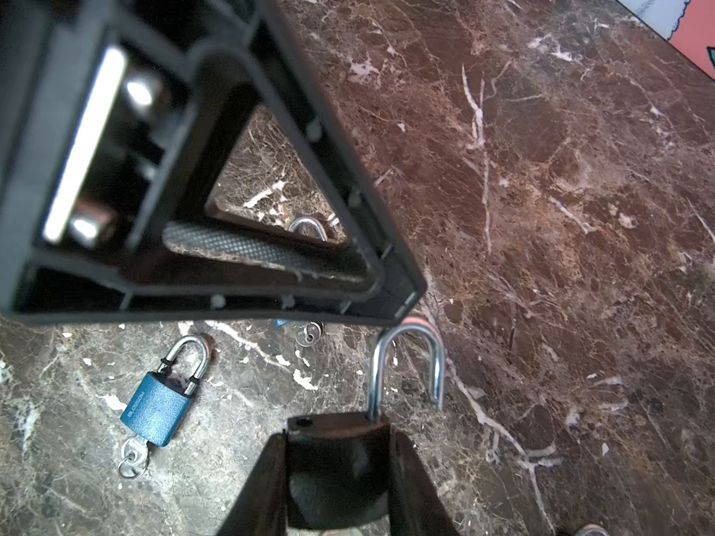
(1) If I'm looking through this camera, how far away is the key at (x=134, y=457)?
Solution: 19.9 centimetres
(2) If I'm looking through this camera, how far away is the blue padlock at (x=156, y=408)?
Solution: 19.7 centimetres
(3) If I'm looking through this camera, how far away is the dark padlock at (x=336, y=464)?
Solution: 8.0 centimetres
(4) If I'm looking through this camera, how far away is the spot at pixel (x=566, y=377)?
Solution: 24.7 centimetres
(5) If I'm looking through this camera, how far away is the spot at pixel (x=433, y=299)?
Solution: 24.9 centimetres
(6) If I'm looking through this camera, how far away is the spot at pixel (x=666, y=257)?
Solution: 27.7 centimetres
